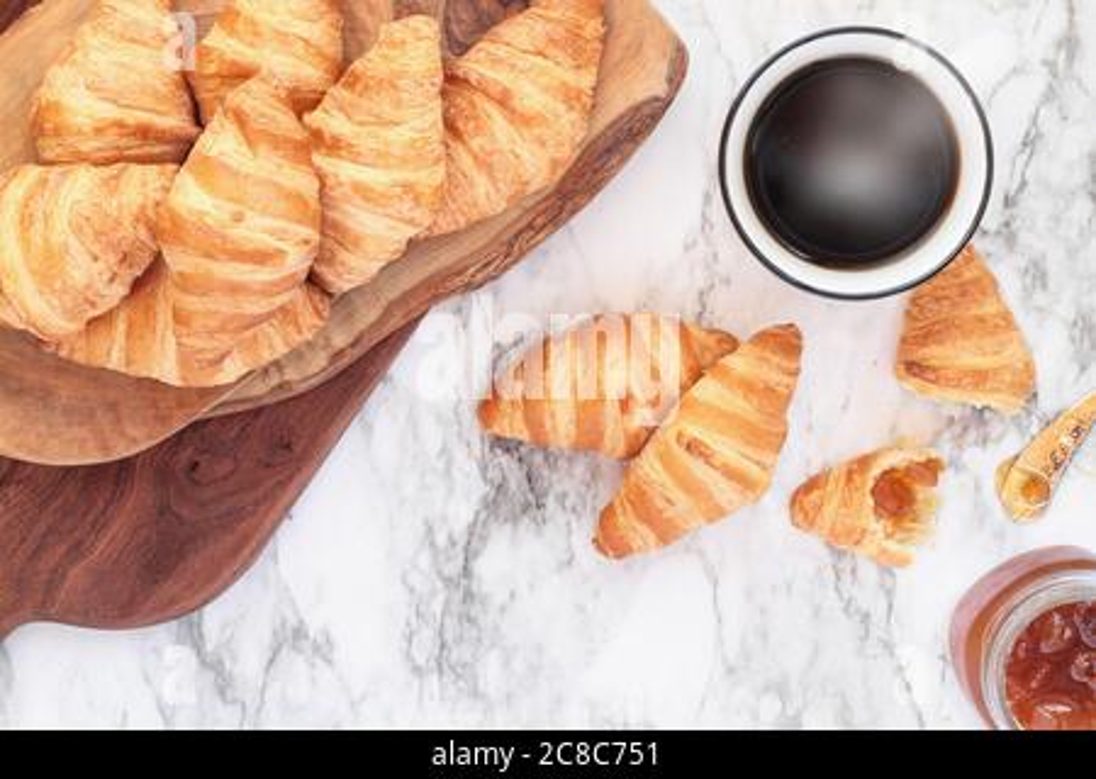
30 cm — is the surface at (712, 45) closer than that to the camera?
No
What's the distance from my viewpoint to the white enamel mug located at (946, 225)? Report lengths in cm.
69.0 cm
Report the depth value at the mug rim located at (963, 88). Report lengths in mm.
687 mm
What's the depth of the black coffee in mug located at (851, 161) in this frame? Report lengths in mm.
698 mm
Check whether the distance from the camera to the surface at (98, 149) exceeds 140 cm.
No
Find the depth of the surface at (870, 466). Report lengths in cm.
73.7 cm
